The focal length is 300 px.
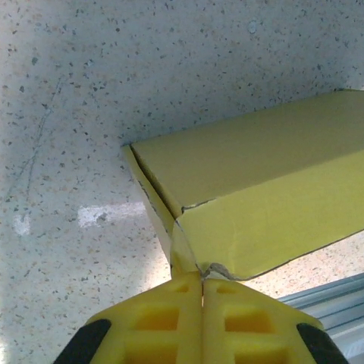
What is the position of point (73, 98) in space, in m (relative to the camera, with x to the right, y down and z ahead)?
(-0.071, -0.055, 0.197)

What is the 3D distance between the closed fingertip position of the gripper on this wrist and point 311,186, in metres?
0.059

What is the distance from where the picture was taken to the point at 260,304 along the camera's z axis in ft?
0.227

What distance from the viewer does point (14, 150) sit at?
0.198 meters

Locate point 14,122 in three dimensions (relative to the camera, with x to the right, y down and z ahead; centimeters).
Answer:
(-10.6, -3.8, 19.2)

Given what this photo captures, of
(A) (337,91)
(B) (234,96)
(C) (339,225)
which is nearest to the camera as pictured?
(C) (339,225)

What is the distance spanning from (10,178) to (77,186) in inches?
1.66

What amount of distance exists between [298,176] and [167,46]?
138 mm

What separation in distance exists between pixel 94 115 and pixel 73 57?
38 millimetres

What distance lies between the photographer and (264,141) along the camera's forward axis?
157mm

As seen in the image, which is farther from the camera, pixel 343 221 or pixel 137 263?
pixel 137 263

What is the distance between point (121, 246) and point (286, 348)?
20.9cm

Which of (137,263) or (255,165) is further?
(137,263)

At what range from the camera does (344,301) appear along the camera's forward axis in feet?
1.284

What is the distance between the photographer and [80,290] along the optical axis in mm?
254

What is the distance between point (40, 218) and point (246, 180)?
0.168 meters

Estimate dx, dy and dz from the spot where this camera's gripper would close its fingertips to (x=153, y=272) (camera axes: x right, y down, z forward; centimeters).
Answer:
(-3.2, 4.8, 17.7)

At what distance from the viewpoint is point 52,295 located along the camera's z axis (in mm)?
247

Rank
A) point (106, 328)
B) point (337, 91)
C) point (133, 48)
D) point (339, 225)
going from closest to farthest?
point (106, 328) → point (339, 225) → point (133, 48) → point (337, 91)

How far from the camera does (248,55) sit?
0.221 m

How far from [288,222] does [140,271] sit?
7.24 inches

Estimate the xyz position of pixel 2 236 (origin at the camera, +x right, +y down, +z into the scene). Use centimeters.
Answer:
(-12.8, 3.9, 21.7)

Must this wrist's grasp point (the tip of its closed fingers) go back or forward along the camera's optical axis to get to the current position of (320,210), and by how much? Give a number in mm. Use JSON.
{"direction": "forward", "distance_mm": 22}

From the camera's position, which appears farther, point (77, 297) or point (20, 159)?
point (77, 297)

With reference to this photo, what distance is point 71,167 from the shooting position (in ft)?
0.699

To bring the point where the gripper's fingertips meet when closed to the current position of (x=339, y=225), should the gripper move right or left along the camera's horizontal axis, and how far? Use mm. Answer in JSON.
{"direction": "right", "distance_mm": 58}

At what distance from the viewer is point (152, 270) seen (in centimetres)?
26.9
